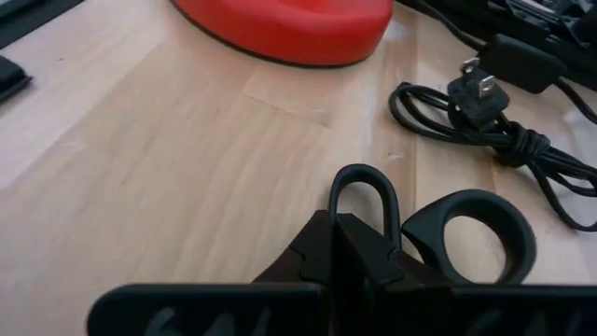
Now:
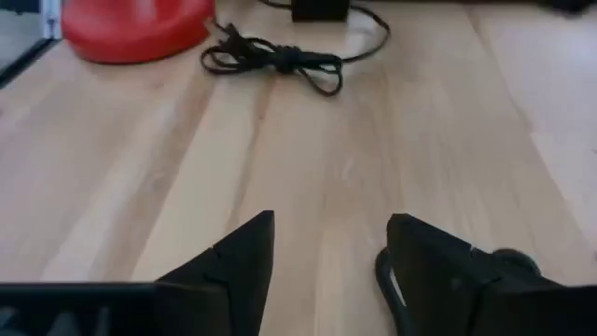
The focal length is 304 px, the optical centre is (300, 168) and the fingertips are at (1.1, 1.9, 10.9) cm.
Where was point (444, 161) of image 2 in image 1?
out of view
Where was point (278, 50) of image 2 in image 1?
[519, 135]
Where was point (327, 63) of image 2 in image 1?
[574, 174]
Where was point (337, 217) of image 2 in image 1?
out of view
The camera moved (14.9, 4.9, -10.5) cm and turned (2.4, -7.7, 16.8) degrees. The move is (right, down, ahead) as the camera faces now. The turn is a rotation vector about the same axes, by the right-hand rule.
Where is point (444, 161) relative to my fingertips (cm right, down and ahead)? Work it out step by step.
Same point in image 1: out of view, so can't triangulate
Estimated depth ~ 19.4 cm
Right of the camera = (x - centre x) * depth / focal length = (444 - 300) * 19.4 / 304 = 9.2 cm
Down from the camera = (y - centre y) * depth / focal length = (161 - 168) * 19.4 / 304 = -0.4 cm
From the fingertips = (right, down, depth) - fingertips = (9.2, -0.4, 19.4) - (1.1, 1.9, 10.9) = (8.1, -2.3, 8.5) cm
Between the fingers? no
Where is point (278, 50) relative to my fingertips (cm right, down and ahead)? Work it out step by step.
Same point in image 1: (519, 135)
Lens distortion: small
Corrected for the turn = (519, 135) rotated by (-2.4, 7.7, -16.8) degrees = (565, 70)
Disparity in x = 565 - 278 = 287 px
Pixels from centre = 565 - 300 = 265 px
Depth = (focal length * move right - pixels from centre * move ahead) / disparity = (304 * 14.9 - 265 * (-10.5)) / 287 = (4529.6 - (-2782.5)) / 287 = 7312.1 / 287 = 25.5 cm
Right of the camera = (x - centre x) * depth / focal length = (278 - 300) * 25.5 / 304 = -1.8 cm
Down from the camera = (y - centre y) * depth / focal length = (50 - 168) * 25.5 / 304 = -9.9 cm
From the fingertips = (right, down, depth) - fingertips = (-1.8, -9.9, 25.5) - (1.1, 1.9, 10.9) = (-2.9, -11.8, 14.6) cm
Between the fingers? no
